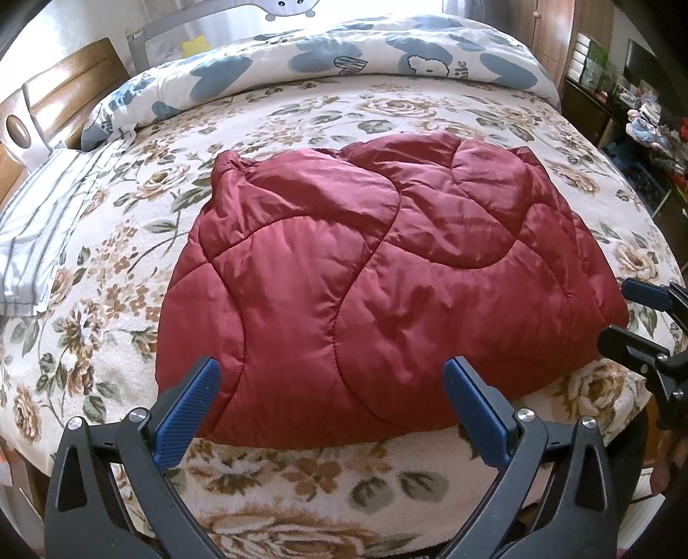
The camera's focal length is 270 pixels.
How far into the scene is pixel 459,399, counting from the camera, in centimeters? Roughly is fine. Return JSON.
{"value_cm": 9}
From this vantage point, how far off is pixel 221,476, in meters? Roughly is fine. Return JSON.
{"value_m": 0.18}
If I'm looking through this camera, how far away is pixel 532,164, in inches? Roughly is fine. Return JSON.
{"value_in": 11}
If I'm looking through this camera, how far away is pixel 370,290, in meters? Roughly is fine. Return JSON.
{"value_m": 0.18}
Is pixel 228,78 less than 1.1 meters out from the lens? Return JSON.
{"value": true}
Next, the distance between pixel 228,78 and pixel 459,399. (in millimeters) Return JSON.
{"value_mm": 931}
